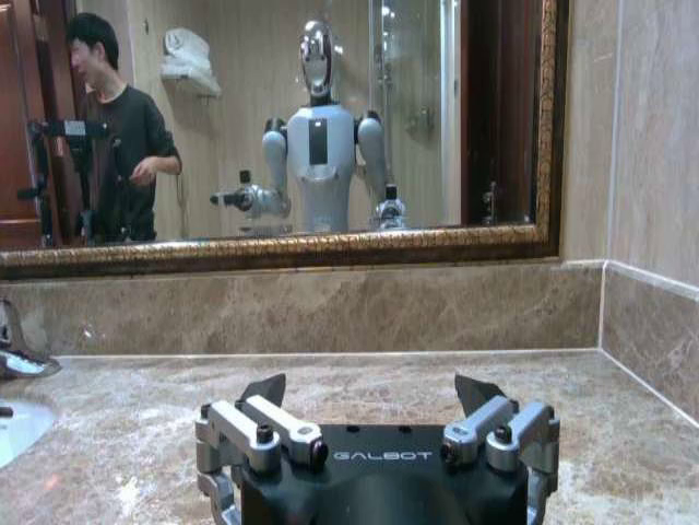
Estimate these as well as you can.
Question: Could you estimate how far the spot at pixel (471,103) is from the camera?
A. 0.33 meters
B. 1.59 meters
C. 0.73 meters
D. 0.15 meters
Answer: B

Question: Please report the distance between the lens and the spot at pixel (658,32).
A. 0.51 meters
B. 0.35 meters
Answer: A

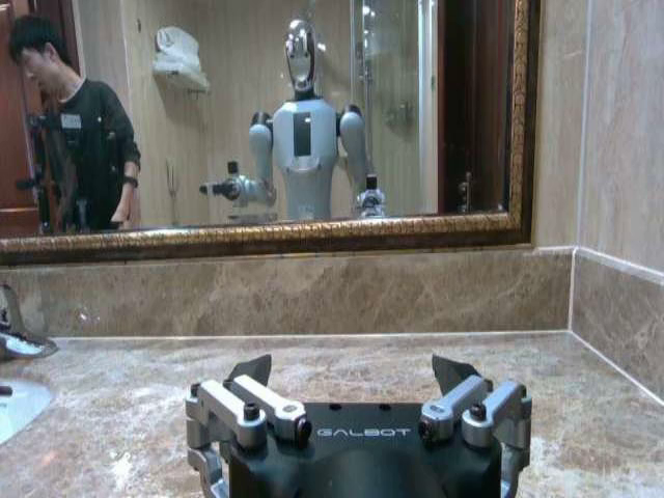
Question: Could you estimate how far the spot at pixel (477,111) is from the camera?
A. 5.07 meters
B. 2.67 meters
C. 1.41 meters
D. 0.74 meters
Answer: C

Question: Please report the distance between the lens and the spot at pixel (593,370).
A. 0.51 meters
B. 0.24 meters
Answer: A

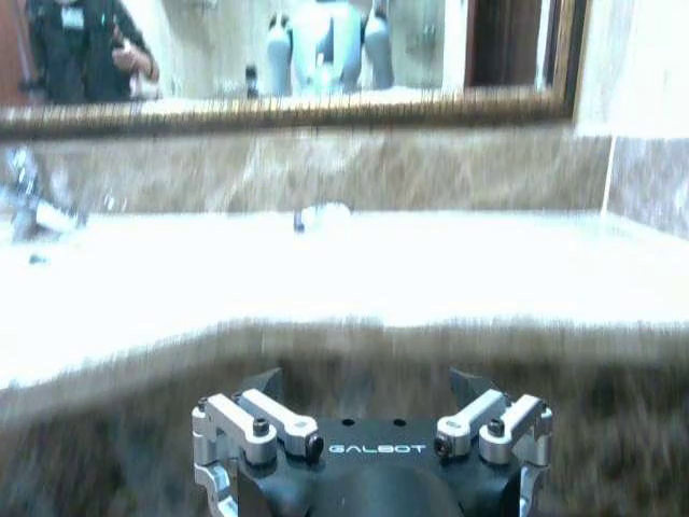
Question: Could you estimate how far the spot at pixel (26,380) is from the camera?
A. 1.89 meters
B. 0.30 meters
C. 1.03 meters
D. 0.56 meters
Answer: B

Question: Please report the distance between the lens and the spot at pixel (211,330).
A. 0.36 meters
B. 0.21 meters
C. 0.12 meters
Answer: A

